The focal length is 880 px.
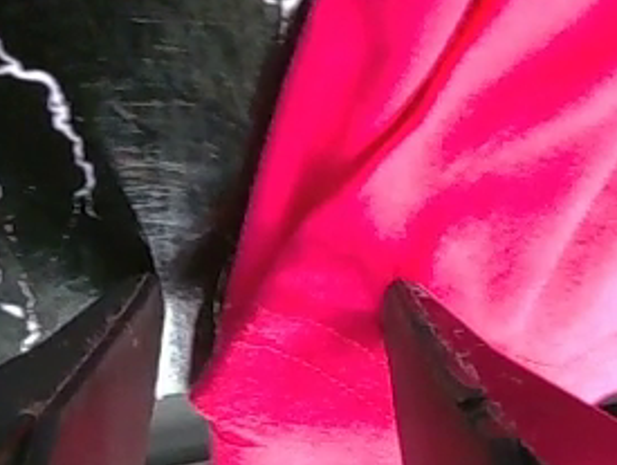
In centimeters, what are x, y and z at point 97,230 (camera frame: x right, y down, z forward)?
(-3.4, 0.0, 14.1)

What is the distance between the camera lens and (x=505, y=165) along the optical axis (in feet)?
0.453

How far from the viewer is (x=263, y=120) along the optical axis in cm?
14.0

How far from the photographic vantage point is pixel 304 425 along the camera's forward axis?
0.503ft

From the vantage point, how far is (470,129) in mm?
134

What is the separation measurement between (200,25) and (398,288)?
52mm

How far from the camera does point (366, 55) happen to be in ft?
0.413

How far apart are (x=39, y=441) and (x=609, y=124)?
9.9 centimetres

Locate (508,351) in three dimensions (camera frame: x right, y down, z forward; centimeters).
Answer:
(3.8, 2.2, 16.7)

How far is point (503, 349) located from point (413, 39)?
0.069m

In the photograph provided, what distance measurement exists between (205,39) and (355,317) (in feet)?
0.170

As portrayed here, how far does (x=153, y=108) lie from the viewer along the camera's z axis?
0.133m

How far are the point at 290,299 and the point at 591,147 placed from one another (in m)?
0.054

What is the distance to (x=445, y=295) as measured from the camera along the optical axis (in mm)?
148

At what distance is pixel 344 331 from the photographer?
0.484 feet

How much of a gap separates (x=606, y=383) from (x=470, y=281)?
0.069 metres

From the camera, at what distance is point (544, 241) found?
14.7cm

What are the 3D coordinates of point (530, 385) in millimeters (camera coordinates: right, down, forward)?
(25, 17, 100)
